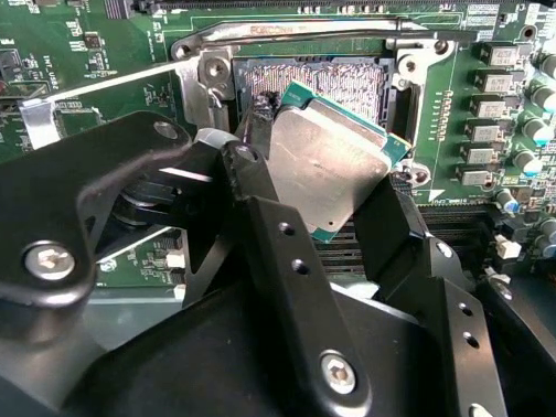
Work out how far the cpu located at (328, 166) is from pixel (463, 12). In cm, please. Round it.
About 7 centimetres.

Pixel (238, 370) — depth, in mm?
About 66 millimetres.

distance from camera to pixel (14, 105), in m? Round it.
About 0.16 metres.

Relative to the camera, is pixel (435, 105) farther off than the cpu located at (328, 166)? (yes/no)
Yes.

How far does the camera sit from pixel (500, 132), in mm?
About 174 millimetres.

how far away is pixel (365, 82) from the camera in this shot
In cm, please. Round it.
About 16 centimetres.

